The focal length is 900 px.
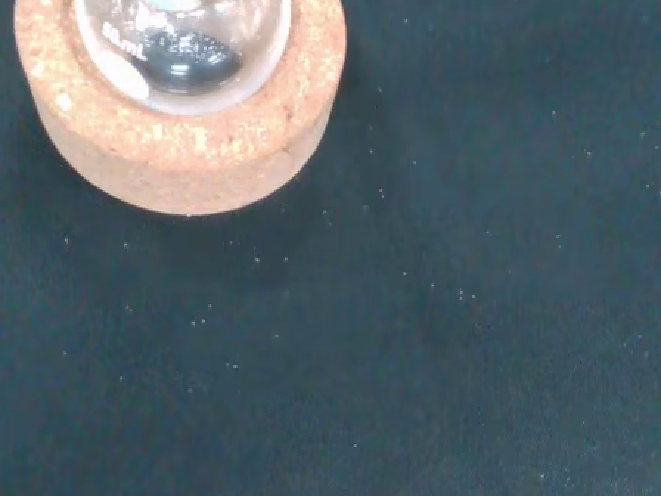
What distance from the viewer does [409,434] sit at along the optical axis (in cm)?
22.2

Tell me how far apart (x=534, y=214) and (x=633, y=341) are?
4.3 centimetres

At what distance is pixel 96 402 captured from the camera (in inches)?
8.42

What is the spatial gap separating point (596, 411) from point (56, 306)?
138 mm

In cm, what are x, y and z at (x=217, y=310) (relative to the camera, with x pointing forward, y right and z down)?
(22.6, -2.8, 1.6)

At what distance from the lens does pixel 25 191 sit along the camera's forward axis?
22.9cm

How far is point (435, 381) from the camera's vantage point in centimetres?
22.8

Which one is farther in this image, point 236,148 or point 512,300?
point 512,300

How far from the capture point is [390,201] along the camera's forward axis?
0.798ft

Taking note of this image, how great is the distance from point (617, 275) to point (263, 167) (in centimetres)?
10.3

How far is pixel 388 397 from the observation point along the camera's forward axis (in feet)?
0.74

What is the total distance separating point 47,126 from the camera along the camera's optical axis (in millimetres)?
222

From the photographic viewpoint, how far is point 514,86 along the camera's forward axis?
0.858 feet

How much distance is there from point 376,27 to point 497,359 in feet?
0.33

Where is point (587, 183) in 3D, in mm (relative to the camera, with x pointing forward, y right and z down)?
(254, 73, -18)

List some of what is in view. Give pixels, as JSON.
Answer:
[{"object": "cork ring", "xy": [185, 129]}]

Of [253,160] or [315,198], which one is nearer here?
[253,160]

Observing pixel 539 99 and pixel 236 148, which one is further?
pixel 539 99
